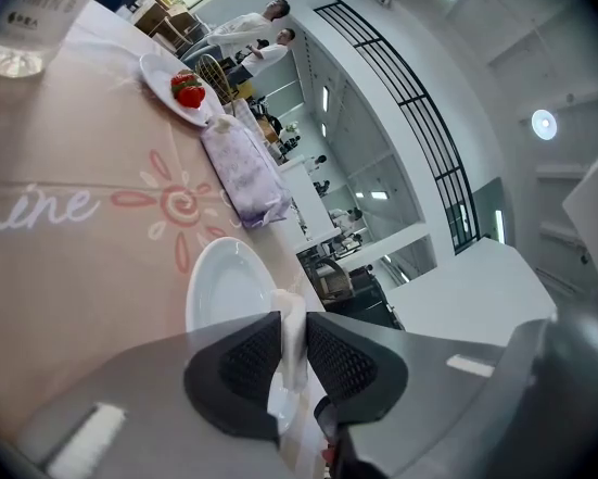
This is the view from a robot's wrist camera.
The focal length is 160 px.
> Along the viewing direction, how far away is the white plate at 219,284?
0.4 feet
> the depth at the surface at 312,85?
11.9 feet
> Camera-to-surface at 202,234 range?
0.4 feet
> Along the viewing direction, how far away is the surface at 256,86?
10.9 feet
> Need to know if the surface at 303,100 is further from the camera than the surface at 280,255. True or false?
true
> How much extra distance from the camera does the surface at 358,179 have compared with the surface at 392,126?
6.1 feet
